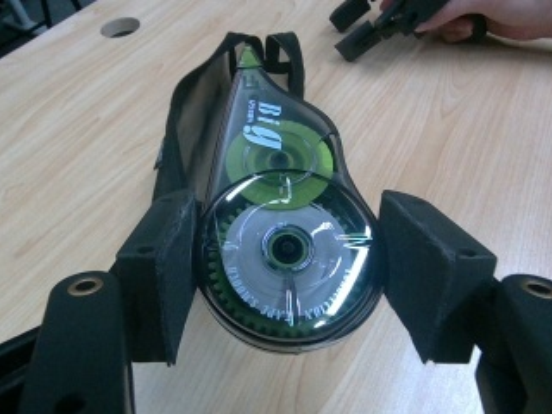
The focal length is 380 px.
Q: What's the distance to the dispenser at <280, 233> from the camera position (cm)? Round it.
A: 10
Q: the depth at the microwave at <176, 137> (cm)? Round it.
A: can't see any microwave
